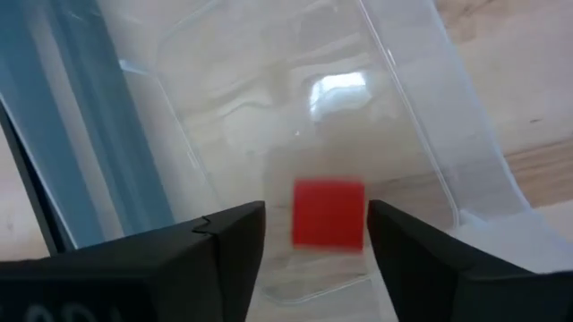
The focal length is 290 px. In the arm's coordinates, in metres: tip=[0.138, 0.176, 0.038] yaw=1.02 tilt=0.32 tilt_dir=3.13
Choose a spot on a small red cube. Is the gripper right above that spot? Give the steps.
Small red cube: at (313, 223)
Where the gripper would land: (319, 204)
Gap right in the picture ≈ -0.002 m
Gap up in the picture ≈ -0.008 m
Picture right, in the arm's axes = (cos(yaw), sin(yaw)) = (cos(1.02), sin(1.02)) = (0.523, 0.852)
Picture up, in the arm's axes = (-sin(yaw), cos(yaw)) = (-0.852, 0.523)
Move = gap right · picture right + gap up · picture up = -0.002 · (0.523, 0.852) + (-0.008) · (-0.852, 0.523) = (0.006, -0.006) m
New position = tip + move = (0.138, 0.176) + (0.006, -0.006) = (0.144, 0.170) m
Distance to move = √(0.006² + (-0.006)²) = 0.008 m
Lined up (within 0.02 m)? 0.008 < 0.02, so yes
